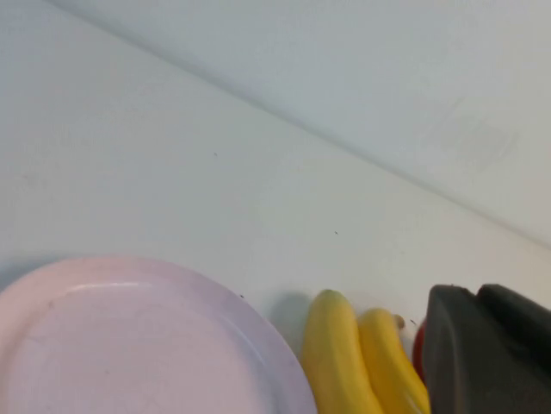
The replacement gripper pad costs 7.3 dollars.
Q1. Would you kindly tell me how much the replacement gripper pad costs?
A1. 7.3 dollars

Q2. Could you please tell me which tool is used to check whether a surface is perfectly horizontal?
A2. A spirit level

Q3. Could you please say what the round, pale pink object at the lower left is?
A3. A plate

Q4. Which one is less deep in the scene, the surface at (301, 118) or the pink plate seen at (129, 345)?
A4. the pink plate seen at (129, 345)

Q5. Judging from the image, how far is the surface at (276, 86) from the pink plate seen at (129, 345)?
A5. 52.6 cm

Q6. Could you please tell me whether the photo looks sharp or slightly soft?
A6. Slightly soft

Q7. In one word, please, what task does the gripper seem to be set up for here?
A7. Pick-and-place

